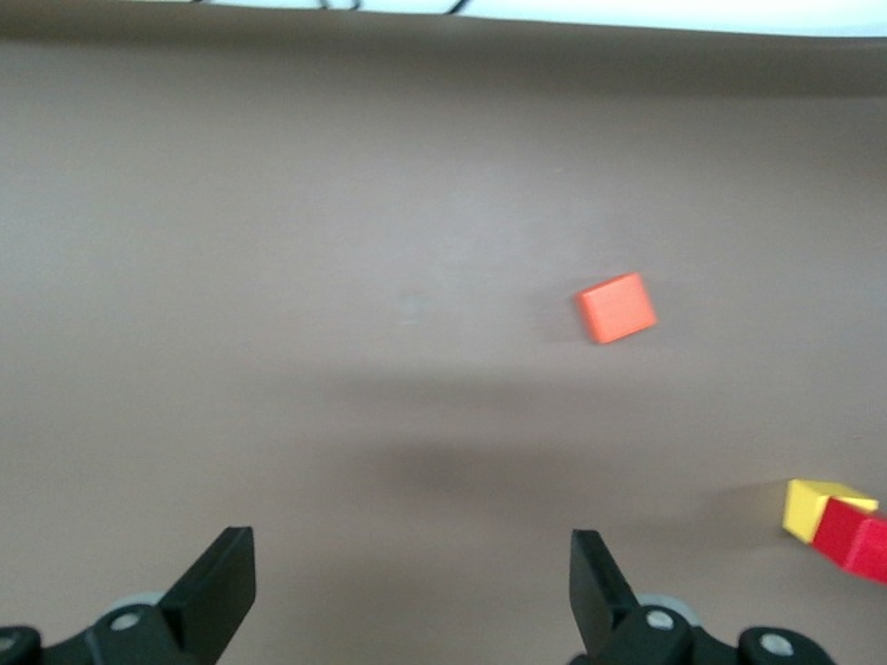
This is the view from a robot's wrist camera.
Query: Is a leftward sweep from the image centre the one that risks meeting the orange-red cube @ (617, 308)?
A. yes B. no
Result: B
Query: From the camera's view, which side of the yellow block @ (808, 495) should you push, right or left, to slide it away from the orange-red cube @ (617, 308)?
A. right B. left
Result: B
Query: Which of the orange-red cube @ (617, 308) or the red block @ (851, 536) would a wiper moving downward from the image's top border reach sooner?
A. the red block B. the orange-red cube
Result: B
